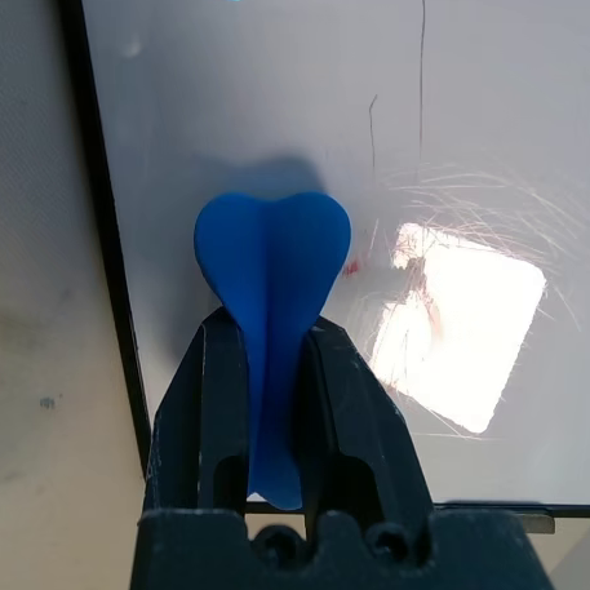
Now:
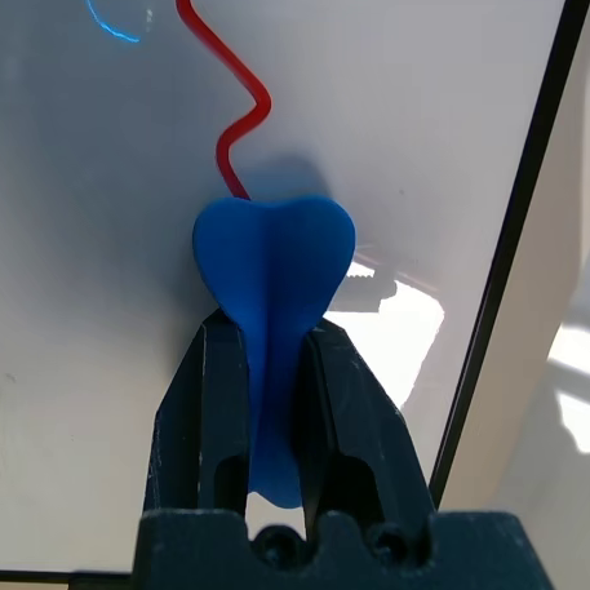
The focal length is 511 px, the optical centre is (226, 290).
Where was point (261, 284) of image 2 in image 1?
moved
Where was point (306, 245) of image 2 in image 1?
moved
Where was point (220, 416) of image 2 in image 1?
on the gripper
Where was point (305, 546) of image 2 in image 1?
on the gripper
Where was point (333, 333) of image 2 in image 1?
on the gripper
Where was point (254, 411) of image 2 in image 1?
on the gripper
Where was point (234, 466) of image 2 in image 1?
on the gripper
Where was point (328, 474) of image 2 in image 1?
on the gripper
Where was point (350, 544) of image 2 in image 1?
on the gripper
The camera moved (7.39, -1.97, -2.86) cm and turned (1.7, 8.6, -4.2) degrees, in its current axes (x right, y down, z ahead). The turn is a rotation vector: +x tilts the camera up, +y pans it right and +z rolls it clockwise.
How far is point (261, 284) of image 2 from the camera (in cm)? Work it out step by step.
In image 1: it moved, so can't triangulate
Depth ≈ 11.1 cm
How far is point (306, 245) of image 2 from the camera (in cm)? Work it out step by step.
In image 1: it moved, so can't triangulate
Depth ≈ 11.0 cm
